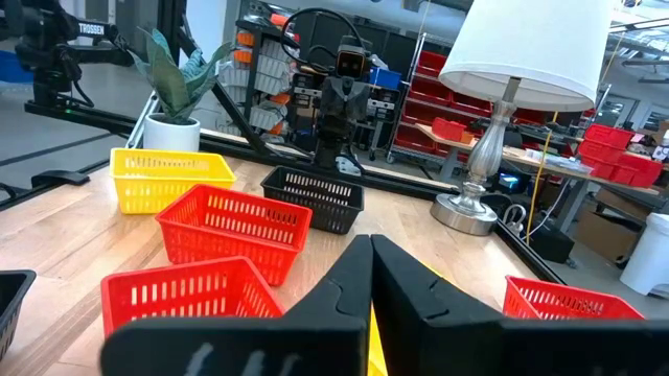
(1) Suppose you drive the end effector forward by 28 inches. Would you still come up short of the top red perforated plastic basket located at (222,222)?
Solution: No
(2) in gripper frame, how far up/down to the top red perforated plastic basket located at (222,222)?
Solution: The TCP, moving up or down in the end effector's frame to center on the top red perforated plastic basket located at (222,222), needs to go 13.7 centimeters down.
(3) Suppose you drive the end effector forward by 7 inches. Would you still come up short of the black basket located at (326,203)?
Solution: Yes
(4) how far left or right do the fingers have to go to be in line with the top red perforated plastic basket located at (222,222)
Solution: Roughly 15.8 centimeters left for the top red perforated plastic basket located at (222,222).
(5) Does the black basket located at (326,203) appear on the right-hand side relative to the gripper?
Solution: No
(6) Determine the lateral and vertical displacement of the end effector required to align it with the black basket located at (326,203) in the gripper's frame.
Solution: To line the gripper up with the black basket located at (326,203) in its own frame, it should move 2.3 centimeters left and 13.1 centimeters down.
